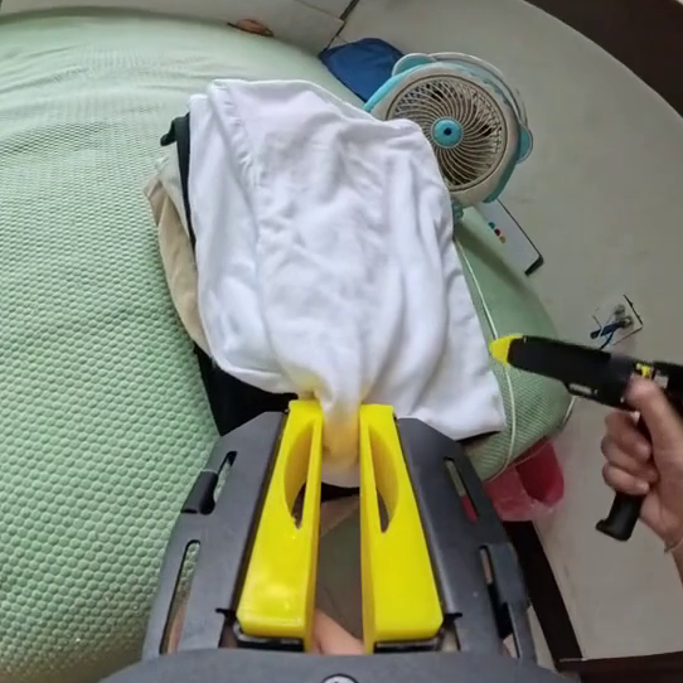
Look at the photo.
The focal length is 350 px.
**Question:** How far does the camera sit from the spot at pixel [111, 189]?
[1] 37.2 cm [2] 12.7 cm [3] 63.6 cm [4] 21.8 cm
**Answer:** 1

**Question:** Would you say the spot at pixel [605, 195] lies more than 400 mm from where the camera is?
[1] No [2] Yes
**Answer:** 2

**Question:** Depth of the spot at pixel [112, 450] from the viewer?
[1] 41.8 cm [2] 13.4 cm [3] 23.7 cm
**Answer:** 3

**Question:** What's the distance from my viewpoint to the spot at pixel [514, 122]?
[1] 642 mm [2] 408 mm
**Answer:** 1

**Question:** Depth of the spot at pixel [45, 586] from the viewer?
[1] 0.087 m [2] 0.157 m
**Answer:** 2

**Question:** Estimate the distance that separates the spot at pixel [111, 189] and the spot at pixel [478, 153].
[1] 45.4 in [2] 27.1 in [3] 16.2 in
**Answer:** 2

